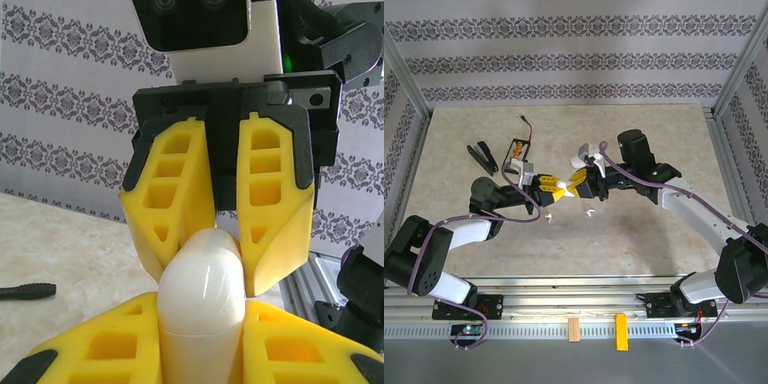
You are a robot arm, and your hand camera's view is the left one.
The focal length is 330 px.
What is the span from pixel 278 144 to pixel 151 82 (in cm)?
62.6

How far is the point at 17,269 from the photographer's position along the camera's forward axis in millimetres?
485

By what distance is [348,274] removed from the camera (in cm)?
43.5

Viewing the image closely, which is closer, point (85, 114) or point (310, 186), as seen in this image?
point (310, 186)

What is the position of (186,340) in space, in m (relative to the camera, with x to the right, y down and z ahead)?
(-0.001, 0.032, 0.071)

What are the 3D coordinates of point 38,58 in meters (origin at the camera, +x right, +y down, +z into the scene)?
(-0.325, -0.284, 0.712)

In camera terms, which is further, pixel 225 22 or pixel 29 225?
pixel 29 225

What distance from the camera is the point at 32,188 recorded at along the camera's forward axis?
80.0cm

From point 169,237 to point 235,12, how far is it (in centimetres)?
8.9

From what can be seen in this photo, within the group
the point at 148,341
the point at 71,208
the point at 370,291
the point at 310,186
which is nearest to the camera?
the point at 148,341

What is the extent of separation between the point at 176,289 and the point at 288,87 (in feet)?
0.367

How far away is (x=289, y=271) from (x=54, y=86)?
29.29 inches

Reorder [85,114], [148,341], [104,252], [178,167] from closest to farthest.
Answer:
[148,341] < [178,167] < [104,252] < [85,114]

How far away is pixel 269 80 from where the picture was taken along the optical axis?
150 millimetres

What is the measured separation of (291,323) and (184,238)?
0.048 m

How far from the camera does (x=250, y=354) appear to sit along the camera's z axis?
6.4 centimetres

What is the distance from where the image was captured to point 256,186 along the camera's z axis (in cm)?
11.0

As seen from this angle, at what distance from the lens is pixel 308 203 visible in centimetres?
10.3

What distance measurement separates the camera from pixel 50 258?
53.0 centimetres

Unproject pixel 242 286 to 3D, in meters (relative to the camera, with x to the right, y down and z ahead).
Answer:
(0.012, 0.023, 0.081)

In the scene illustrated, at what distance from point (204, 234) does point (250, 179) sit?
0.028 metres

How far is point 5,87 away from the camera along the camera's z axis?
0.738 meters

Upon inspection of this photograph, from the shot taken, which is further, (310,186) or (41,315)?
(41,315)
